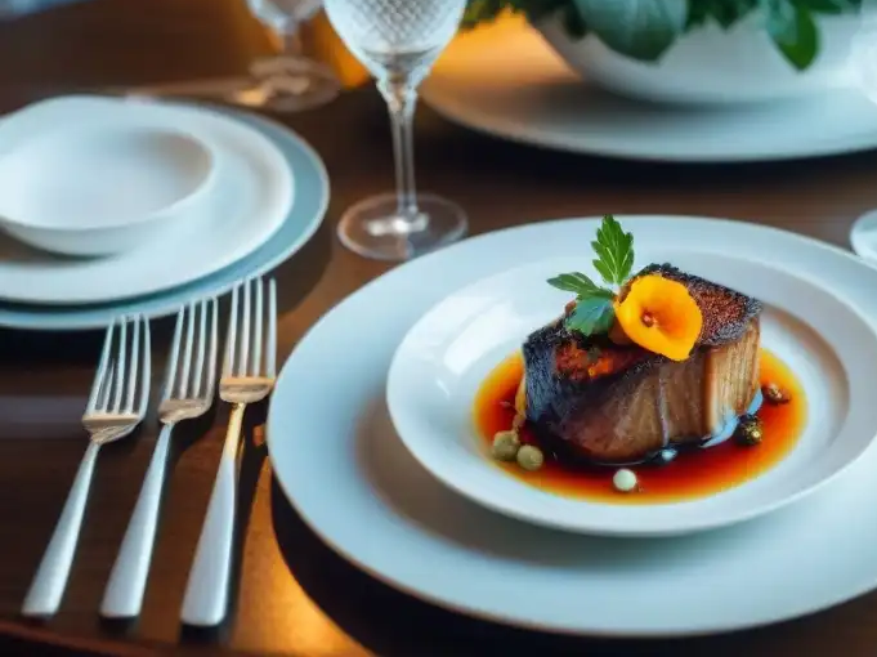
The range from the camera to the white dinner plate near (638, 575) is 929mm.
